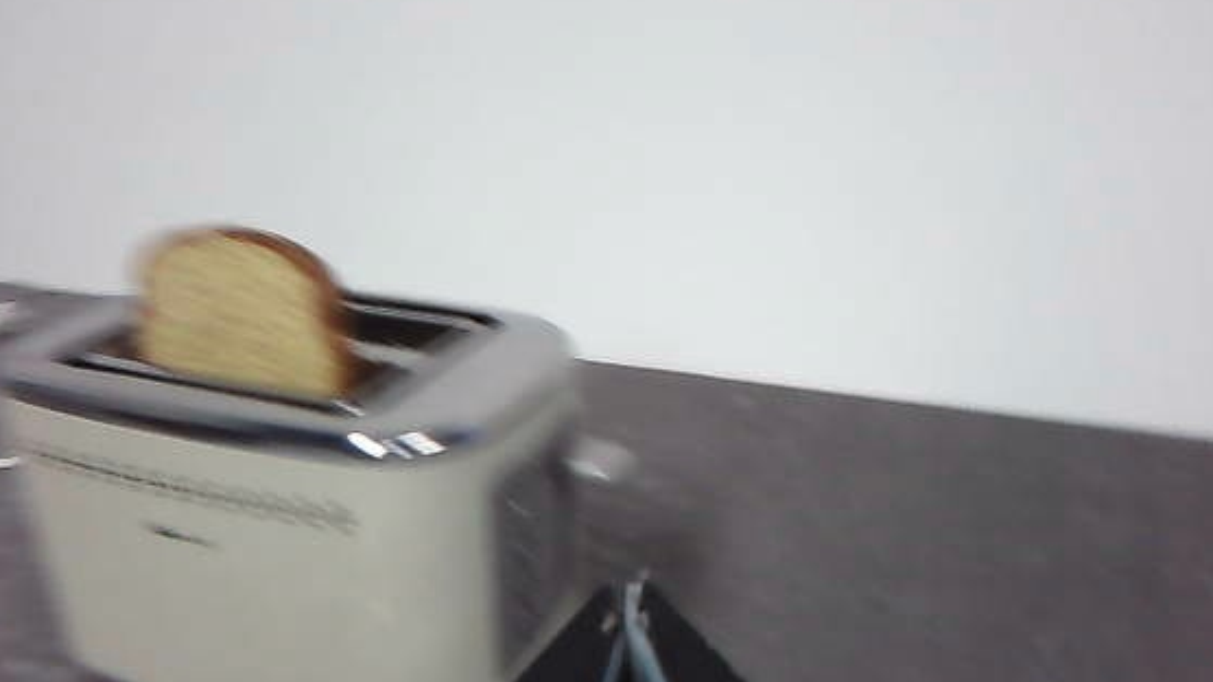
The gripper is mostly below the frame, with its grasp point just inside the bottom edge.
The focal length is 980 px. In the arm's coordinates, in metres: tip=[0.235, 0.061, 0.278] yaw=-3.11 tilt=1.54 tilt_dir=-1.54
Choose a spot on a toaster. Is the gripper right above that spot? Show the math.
Toaster: pixel (285, 532)
Going straight down, the gripper lands: below the image
Gap right in the image ≈ -0.129 m
Gap up in the image ≈ 0.240 m
Image right, in the arm's axes = (cos(yaw), sin(yaw)) = (cos(-3.11), sin(-3.11)) = (-1.000, -0.032)
Image up, in the arm's axes = (-sin(yaw), cos(yaw)) = (0.032, -1.000)
Move = gap right × image right + gap up × image up = -0.129 × (-1.000, -0.032) + 0.240 × (0.032, -1.000) = (0.137, -0.236) m
Target = tip + move = (0.235, 0.061) + (0.137, -0.236) = (0.372, -0.175) m
Distance to move = √(0.137² + (-0.236)²) = 0.273 m
Lined up (within 0.02 m)? 0.273 ≥ 0.02, so no
